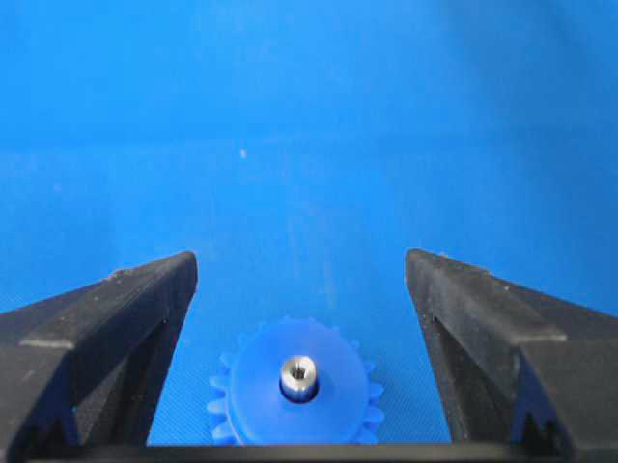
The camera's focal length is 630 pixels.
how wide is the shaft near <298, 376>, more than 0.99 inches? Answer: No
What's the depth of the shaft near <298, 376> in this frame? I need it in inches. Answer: 8.0 inches
